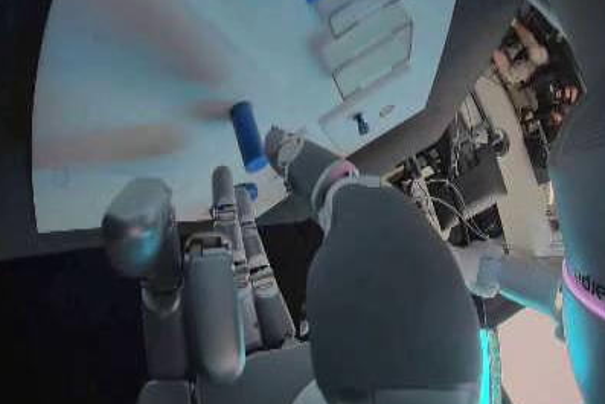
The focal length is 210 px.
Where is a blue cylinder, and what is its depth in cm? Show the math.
Pixel: (241, 113)
Edge pixels: (238, 102), (257, 170)
Span in the image = √((257 - 238)² + (170 - 102)²) = 71 px
Real span ≈ 4.3 cm
Depth = focal length · real span / span in the image = 210 · 4.3 / 71 = 12.7 cm
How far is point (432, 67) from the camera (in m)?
0.20
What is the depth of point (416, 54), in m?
0.16
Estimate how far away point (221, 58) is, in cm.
10.1
